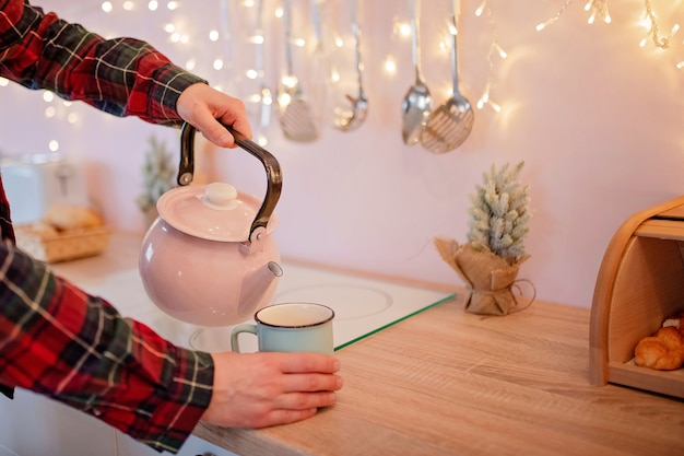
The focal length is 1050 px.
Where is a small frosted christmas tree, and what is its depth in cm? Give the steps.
Location: (493, 243)
Edge pixels: (482, 314), (505, 164)
Size in the image = √((505 − 482)² + (314 − 164)²) = 152 px
Physical size ≈ 20.2 cm
Depth = focal length × physical size / size in the image = 1050 × 20.2 / 152 = 139.5 cm
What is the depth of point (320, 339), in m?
1.162
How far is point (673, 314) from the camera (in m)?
1.289
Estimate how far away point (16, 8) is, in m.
1.357
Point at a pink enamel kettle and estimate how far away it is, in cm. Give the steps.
Location: (213, 244)
Edge pixels: (198, 323), (233, 130)
Size in the image = √((233 − 198)² + (323 − 130)²) = 196 px
Physical size ≈ 23.0 cm
Depth = focal length × physical size / size in the image = 1050 × 23.0 / 196 = 123.2 cm
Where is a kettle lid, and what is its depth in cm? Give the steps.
Location: (212, 211)
Edge pixels: (156, 205), (276, 220)
Size in the image = √((276 − 156)² + (220 − 205)²) = 121 px
Physical size ≈ 14.4 cm
Depth = focal length × physical size / size in the image = 1050 × 14.4 / 121 = 125.0 cm
